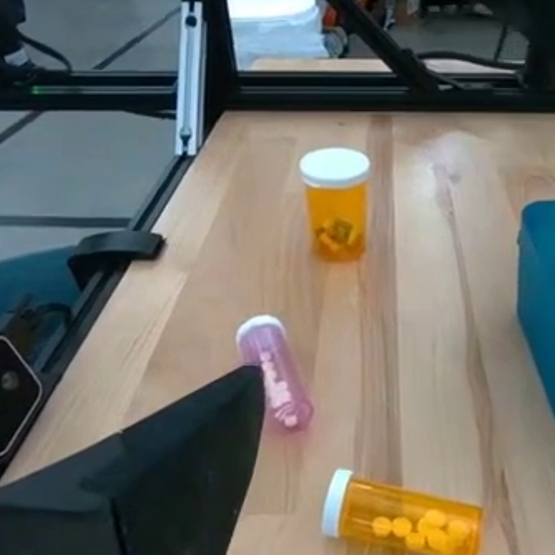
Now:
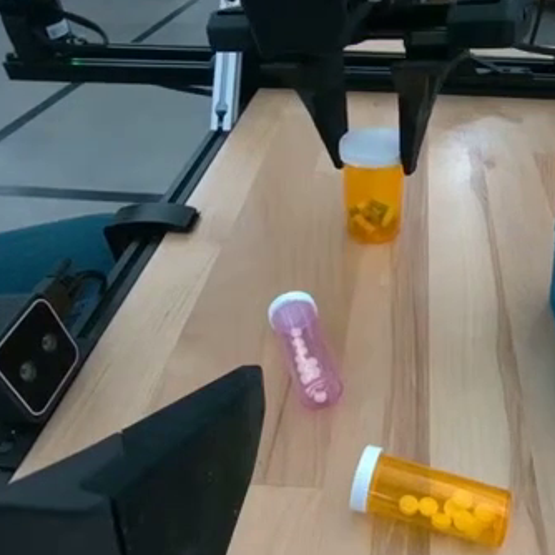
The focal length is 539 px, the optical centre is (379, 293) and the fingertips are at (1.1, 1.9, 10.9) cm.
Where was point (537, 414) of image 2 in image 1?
[507, 428]
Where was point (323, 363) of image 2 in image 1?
[292, 386]
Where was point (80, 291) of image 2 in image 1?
[43, 325]
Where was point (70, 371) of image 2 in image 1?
[33, 408]
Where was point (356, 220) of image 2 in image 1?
[321, 239]
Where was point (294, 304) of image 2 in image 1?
[262, 328]
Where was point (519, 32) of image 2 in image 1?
[483, 47]
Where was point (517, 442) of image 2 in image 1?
[488, 457]
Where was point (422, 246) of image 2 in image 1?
[390, 264]
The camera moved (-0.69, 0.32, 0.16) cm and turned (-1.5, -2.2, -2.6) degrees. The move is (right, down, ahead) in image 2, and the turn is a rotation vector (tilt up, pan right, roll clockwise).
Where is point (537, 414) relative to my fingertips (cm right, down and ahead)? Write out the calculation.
Same point in image 1: (507, 428)
Lens distortion: small
With the camera's turn undone = (507, 428) rotated by (1.5, 2.2, 2.6) degrees = (522, 420)
Disparity in x = 522 - 537 = -15 px
Pixels from centre = 522 - 379 = 143 px
Depth = (focal length * move right - pixels from centre * move ahead) / disparity = (539 * (-0.69) - 143 * 0.16) / (-15) = (-371.91 - 22.88) / (-15) = -394.79 / (-15) = 26.3 cm
Right of the camera = (x - centre x) * depth / focal length = (537 - 379) * 26.3 / 539 = 7.7 cm
Down from the camera = (y - centre y) * depth / focal length = (414 - 293) * 26.3 / 539 = 5.9 cm
From the fingertips = (right, down, depth) - fingertips = (7.7, 5.9, 26.3) - (1.1, 1.9, 10.9) = (6.6, 4.0, 15.4) cm
Between the fingers? no
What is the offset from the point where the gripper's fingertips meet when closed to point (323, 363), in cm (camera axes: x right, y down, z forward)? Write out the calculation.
Same point in image 1: (292, 386)
Lens distortion: small
With the camera's turn undone = (292, 386) rotated by (1.5, 2.2, 2.6) degrees = (310, 368)
Disparity in x = 310 - 323 = -13 px
Pixels from centre = 310 - 379 = -69 px
Depth = (focal length * move right - pixels from centre * move ahead) / disparity = (539 * (-0.69) - (-69) * 0.16) / (-13) = (-371.91 - (-11.04)) / (-13) = -360.87 / (-13) = 27.8 cm
Right of the camera = (x - centre x) * depth / focal length = (323 - 379) * 27.8 / 539 = -2.9 cm
Down from the camera = (y - centre y) * depth / focal length = (363 - 293) * 27.8 / 539 = 3.6 cm
From the fingertips = (right, down, depth) - fingertips = (-2.9, 3.6, 27.8) - (1.1, 1.9, 10.9) = (-4.0, 1.7, 16.9) cm
Between the fingers? no
